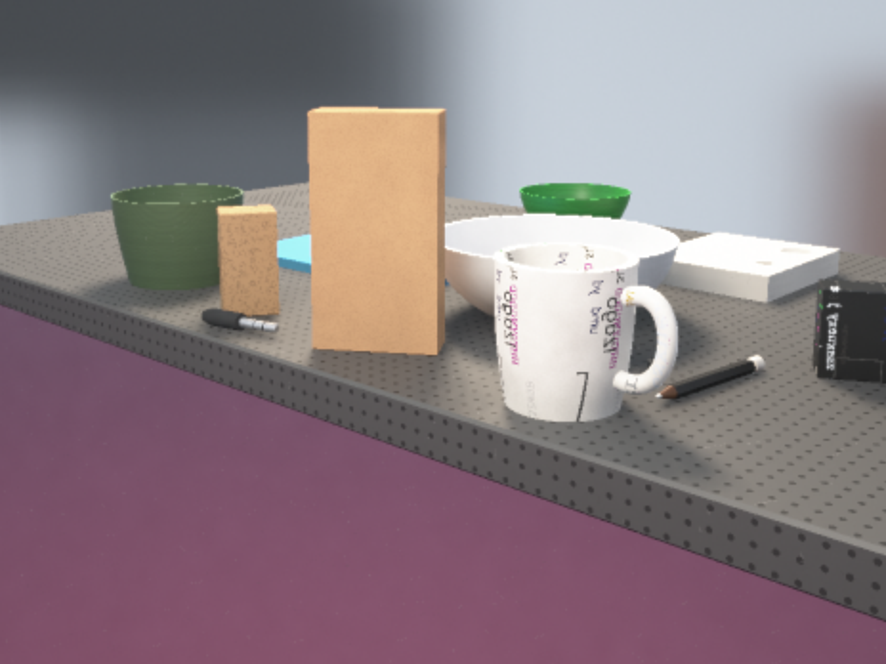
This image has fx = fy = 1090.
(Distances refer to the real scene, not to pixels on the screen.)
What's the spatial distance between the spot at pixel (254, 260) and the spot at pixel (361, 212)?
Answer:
12.5 centimeters
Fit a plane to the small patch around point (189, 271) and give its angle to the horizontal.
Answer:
78°
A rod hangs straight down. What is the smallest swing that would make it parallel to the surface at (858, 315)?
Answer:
0°
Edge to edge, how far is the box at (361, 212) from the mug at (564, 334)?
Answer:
6.6 centimeters
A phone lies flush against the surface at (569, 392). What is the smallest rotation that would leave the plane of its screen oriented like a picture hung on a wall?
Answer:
8°
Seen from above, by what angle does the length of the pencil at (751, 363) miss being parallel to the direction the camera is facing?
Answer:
49°
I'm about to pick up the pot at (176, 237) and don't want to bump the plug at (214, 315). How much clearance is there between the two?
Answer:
9.6 centimeters
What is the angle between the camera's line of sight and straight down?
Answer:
74°
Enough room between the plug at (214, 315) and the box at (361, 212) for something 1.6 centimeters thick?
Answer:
yes
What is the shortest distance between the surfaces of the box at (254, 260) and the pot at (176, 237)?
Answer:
5.2 centimeters
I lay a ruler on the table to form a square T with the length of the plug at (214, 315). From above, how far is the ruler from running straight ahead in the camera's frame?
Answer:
31°
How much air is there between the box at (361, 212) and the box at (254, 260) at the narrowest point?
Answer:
6.5 centimeters
